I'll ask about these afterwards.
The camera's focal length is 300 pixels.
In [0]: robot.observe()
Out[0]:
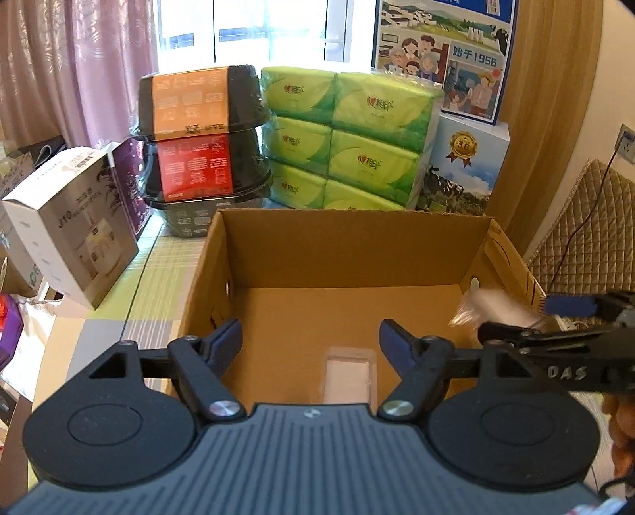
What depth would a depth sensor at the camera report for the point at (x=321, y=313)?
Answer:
Roughly 14.5 inches.
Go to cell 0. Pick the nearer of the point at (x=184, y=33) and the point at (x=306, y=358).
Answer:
The point at (x=306, y=358).
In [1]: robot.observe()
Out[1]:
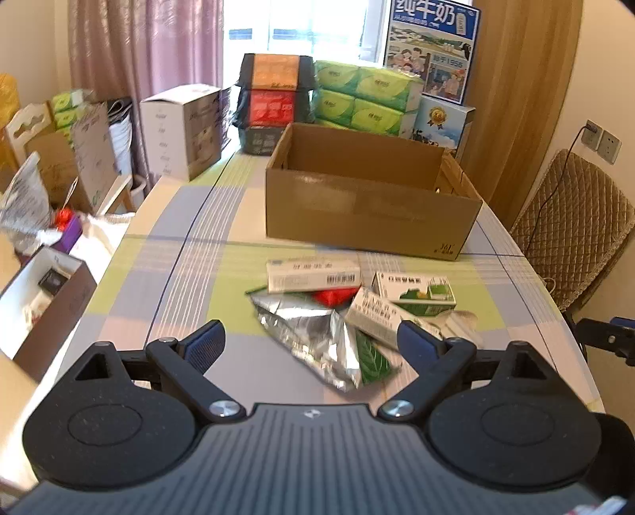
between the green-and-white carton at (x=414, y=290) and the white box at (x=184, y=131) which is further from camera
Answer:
The white box.
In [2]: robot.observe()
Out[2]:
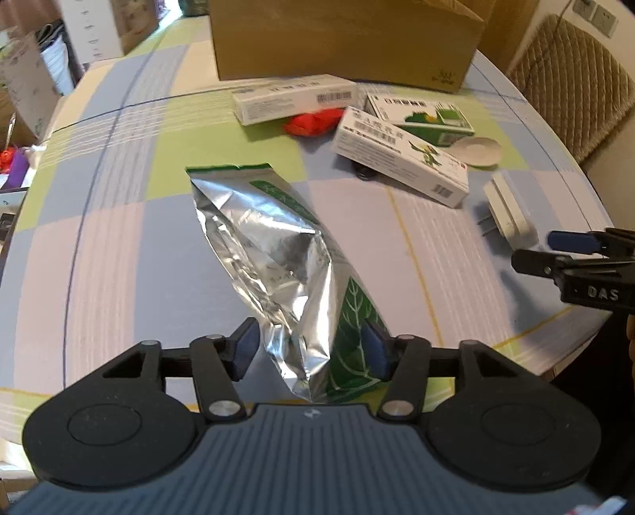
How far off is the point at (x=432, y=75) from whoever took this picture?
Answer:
Roughly 12.8 inches.
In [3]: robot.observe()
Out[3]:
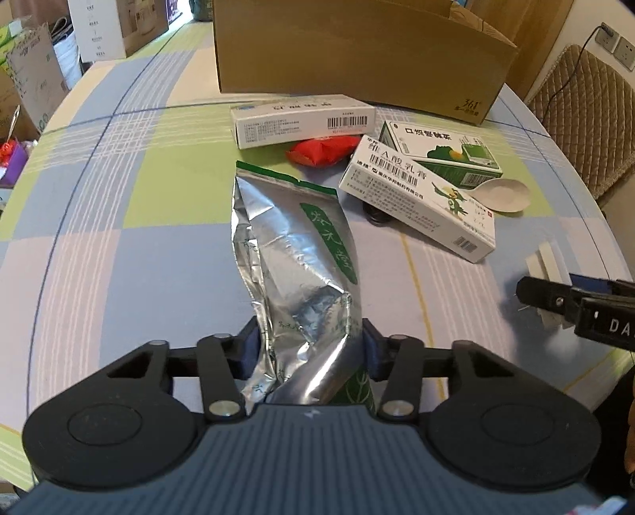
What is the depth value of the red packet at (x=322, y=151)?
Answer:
Roughly 8.7 inches.
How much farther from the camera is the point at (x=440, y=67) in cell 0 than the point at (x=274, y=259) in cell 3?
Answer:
8.8 inches.
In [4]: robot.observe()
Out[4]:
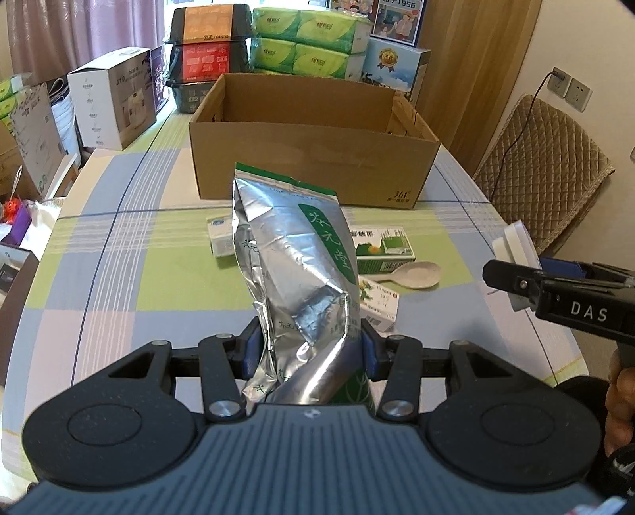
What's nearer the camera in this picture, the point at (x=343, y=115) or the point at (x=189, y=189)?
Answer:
The point at (x=189, y=189).
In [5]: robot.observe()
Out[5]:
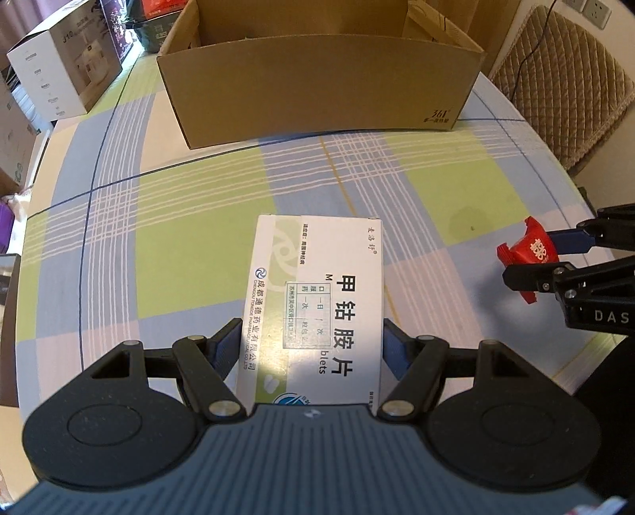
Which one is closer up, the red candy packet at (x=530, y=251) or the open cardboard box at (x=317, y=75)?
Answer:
The red candy packet.
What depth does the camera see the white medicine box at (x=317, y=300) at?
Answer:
Roughly 5.7 inches.
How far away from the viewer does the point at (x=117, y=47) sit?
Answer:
Roughly 14.5 inches.
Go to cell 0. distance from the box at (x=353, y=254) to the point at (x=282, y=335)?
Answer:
Roughly 5.2 inches.
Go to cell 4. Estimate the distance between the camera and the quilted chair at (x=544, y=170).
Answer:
Roughly 27.1 inches.
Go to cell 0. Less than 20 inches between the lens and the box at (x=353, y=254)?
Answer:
Yes.
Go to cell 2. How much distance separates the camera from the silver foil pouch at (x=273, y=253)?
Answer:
Roughly 6.0 inches.
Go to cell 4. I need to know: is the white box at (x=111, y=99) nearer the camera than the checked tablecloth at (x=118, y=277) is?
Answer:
No.
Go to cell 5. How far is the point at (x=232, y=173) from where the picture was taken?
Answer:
Roughly 11.7 inches.
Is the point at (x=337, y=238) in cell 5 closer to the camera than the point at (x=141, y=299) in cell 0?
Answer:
Yes.
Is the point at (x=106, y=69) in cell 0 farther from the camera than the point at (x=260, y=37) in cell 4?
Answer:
Yes.
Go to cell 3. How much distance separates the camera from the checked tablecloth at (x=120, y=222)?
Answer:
Roughly 7.8 inches.
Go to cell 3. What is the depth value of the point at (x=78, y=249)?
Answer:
Roughly 7.2 inches.
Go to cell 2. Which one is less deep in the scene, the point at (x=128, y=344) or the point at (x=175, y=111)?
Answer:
The point at (x=128, y=344).
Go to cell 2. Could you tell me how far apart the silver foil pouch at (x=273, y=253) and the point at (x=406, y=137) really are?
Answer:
Roughly 6.6 inches.
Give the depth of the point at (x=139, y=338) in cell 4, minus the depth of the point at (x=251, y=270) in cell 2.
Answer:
4.6 inches.
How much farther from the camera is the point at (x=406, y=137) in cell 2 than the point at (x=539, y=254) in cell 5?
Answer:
3.1 inches.
